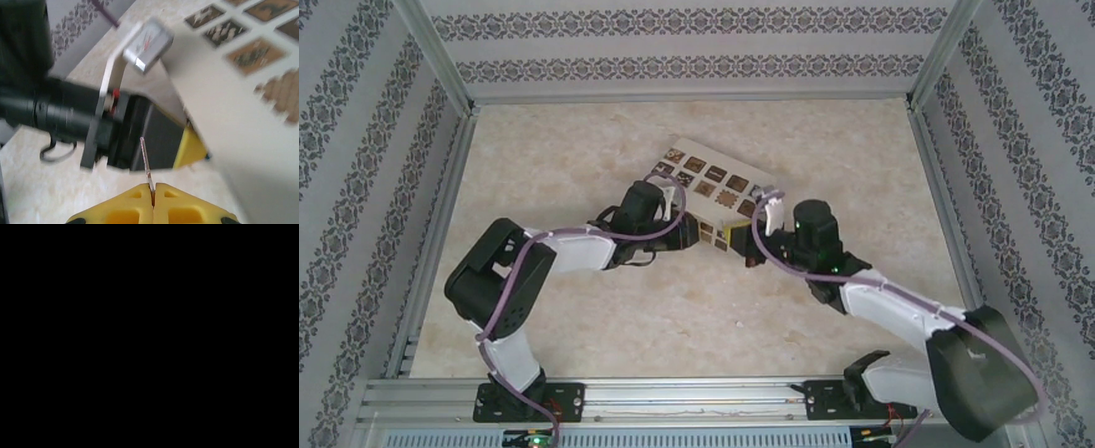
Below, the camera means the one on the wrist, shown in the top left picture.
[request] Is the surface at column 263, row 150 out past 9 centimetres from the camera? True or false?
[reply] true
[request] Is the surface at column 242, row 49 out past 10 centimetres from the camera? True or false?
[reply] true
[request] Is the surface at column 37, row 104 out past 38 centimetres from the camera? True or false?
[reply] false
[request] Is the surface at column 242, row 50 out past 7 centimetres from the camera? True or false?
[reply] true
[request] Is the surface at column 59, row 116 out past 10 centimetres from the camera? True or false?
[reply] true
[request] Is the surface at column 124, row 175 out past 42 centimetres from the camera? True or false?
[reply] false
